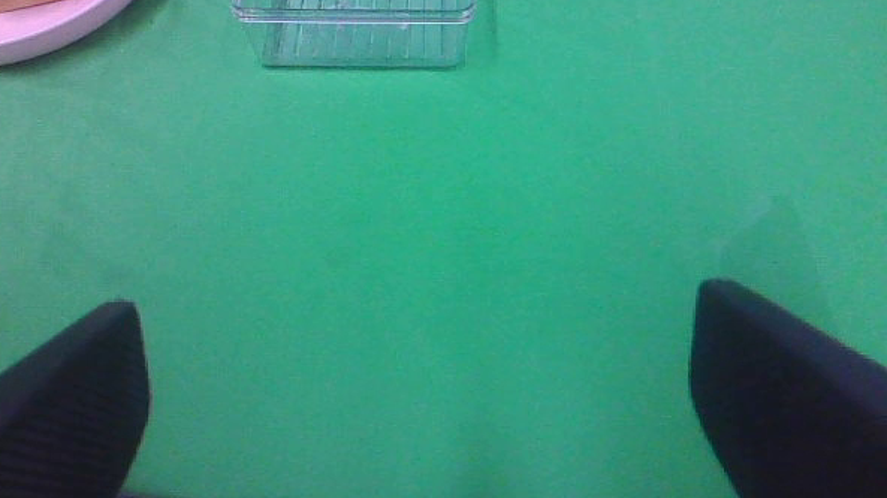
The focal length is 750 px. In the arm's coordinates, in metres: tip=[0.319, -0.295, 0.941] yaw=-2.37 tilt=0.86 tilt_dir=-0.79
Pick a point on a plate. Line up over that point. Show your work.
Plate: at (14, 36)
Going straight down, the gripper lands at: (405, 476)
Error right in the picture ~ -0.218 m
Error up in the picture ~ 0.230 m
Picture right, in the arm's axes = (cos(yaw), sin(yaw)) = (cos(-2.37), sin(-2.37)) = (-0.717, -0.697)
Picture up, in the arm's axes = (-sin(yaw), cos(yaw)) = (0.697, -0.717)
Move = error right * picture right + error up * picture up = -0.218 * (-0.717, -0.697) + 0.230 * (0.697, -0.717) = (0.317, -0.013) m
New position = tip + move = (0.319, -0.295) + (0.317, -0.013) = (0.636, -0.308) m
Distance to move = sqrt(0.317**2 + (-0.013)**2) = 0.317 m
Lined up to begin with (within 0.02 m)? 0.317 >= 0.02, so no
